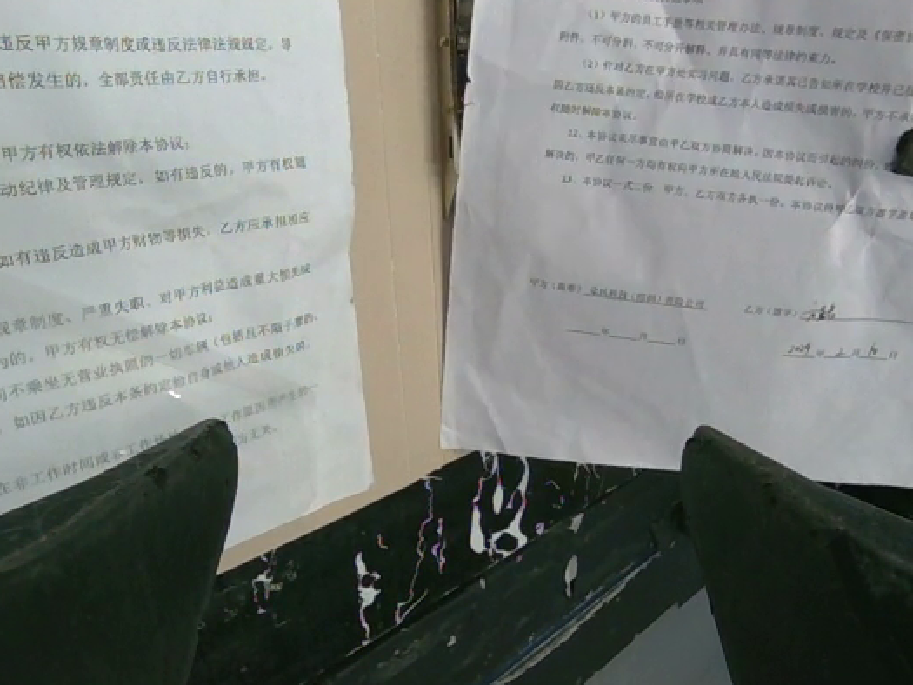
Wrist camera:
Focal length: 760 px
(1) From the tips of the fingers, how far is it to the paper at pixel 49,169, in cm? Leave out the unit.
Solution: 13.2
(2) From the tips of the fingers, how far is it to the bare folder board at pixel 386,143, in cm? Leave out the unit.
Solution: 14.9
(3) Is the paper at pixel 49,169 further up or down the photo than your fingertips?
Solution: up
